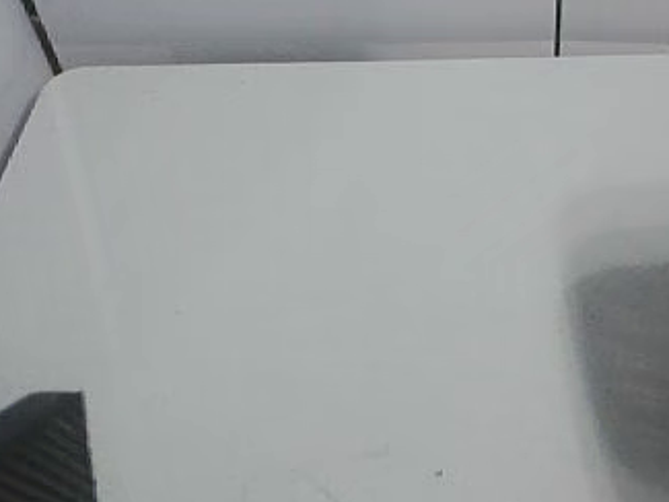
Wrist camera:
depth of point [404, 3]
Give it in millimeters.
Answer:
719 millimeters.
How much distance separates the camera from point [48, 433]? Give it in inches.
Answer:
4.5 inches.
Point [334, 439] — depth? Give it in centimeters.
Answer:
51.8 centimeters.
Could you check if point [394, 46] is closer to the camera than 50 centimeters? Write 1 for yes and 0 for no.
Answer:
0
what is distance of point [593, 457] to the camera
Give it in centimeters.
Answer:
48.8 centimeters.
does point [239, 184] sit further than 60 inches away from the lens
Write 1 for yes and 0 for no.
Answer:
0
